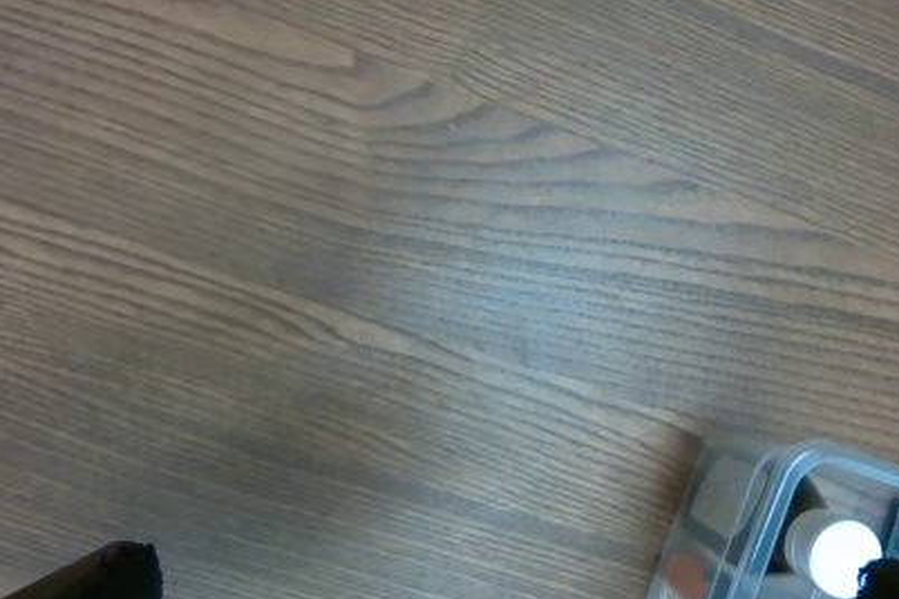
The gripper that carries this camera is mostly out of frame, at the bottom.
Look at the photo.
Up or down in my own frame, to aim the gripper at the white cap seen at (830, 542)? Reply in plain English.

For pointing at the white cap seen at (830, 542), the required vertical shift in the gripper's own frame is down.

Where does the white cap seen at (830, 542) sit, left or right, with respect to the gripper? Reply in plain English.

Aligning the TCP with the white cap seen at (830, 542) requires a shift to the right.

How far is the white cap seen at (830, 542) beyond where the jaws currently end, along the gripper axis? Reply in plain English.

The remaining forward travel before the fingers are even with the white cap seen at (830, 542) is 13.8 cm.

